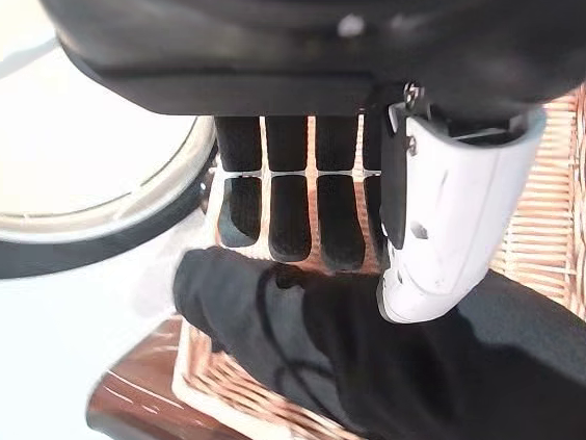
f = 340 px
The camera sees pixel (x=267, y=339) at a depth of 9.1 inches.
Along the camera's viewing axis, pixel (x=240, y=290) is 9.6 inches out.
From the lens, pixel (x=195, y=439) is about 10.7 inches away.
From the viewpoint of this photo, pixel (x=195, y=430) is 10.8 inches away.
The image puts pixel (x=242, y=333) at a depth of 9.5 inches.
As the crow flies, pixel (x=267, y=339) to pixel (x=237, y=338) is 1.0 inches.
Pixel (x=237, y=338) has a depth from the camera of 9.6 inches.
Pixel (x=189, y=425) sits 10.9 inches from the camera.
